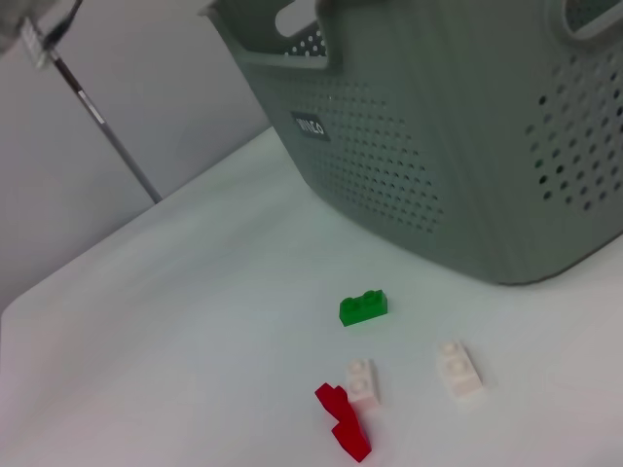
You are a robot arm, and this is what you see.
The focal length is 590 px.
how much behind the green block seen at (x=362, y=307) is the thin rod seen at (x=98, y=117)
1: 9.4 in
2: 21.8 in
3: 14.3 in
3
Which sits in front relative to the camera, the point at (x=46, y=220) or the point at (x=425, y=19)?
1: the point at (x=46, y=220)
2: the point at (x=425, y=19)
2
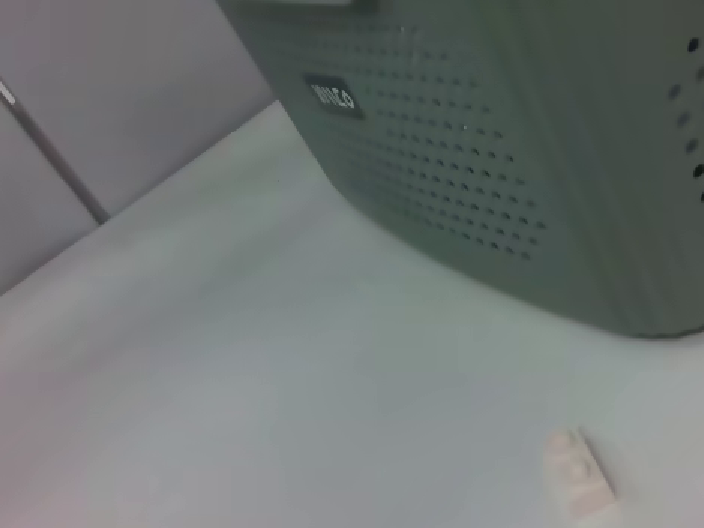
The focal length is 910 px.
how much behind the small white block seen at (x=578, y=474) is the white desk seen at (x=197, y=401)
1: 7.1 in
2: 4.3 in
1
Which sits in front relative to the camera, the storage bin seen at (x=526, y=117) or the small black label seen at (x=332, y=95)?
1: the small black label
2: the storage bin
2
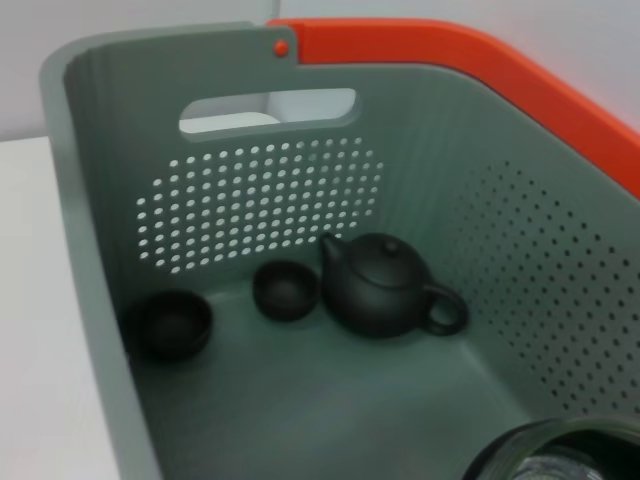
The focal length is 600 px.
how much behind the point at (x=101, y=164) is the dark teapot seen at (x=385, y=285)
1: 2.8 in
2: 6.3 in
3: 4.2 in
3
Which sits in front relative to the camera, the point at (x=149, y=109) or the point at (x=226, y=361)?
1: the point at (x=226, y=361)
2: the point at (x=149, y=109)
2
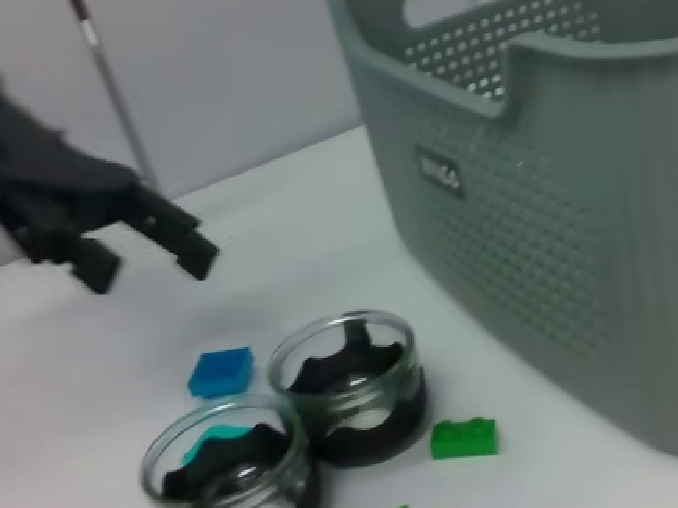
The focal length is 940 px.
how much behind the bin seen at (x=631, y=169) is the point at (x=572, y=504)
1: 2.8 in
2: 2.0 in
1
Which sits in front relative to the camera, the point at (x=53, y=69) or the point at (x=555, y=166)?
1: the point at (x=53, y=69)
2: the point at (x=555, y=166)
2
